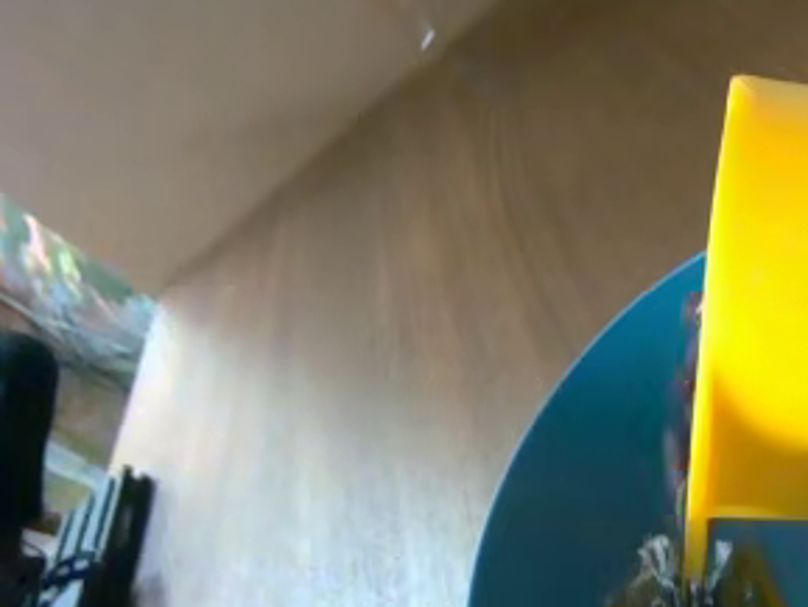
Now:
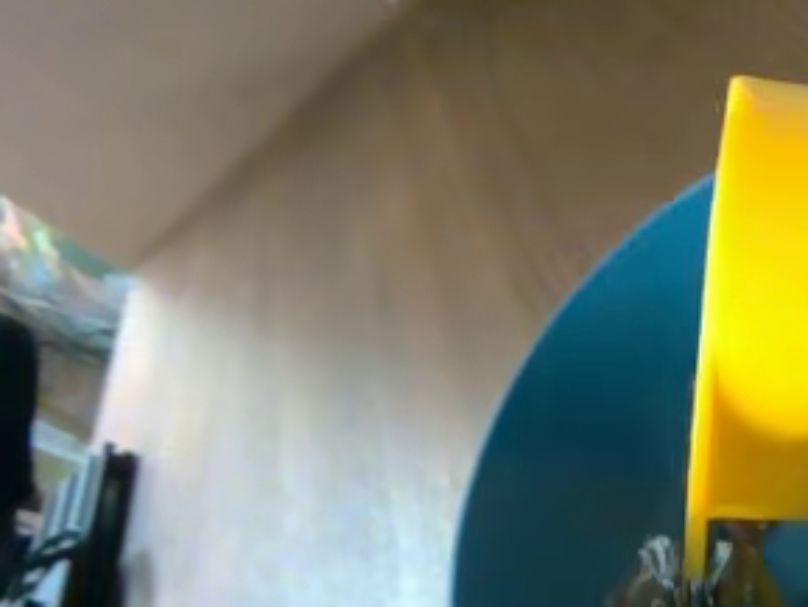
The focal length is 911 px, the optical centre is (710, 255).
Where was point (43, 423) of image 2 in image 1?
[56, 445]
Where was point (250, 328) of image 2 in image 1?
[271, 359]
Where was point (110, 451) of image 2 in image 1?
[127, 475]
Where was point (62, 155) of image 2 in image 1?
[100, 183]
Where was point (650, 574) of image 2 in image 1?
on the gripper
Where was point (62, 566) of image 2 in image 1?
[76, 586]
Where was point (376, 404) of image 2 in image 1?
[392, 439]
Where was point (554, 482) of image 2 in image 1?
[567, 522]
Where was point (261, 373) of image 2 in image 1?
[281, 404]
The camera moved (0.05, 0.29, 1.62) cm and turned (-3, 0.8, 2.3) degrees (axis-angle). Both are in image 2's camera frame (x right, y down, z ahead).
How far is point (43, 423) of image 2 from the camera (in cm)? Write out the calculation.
Same point in image 1: (56, 445)
Lens distortion: too large to triangulate
Estimated depth ≈ 203.7 cm
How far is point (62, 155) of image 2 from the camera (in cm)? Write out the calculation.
Same point in image 1: (100, 183)
Lens distortion: too large to triangulate
Estimated depth ≈ 83.7 cm
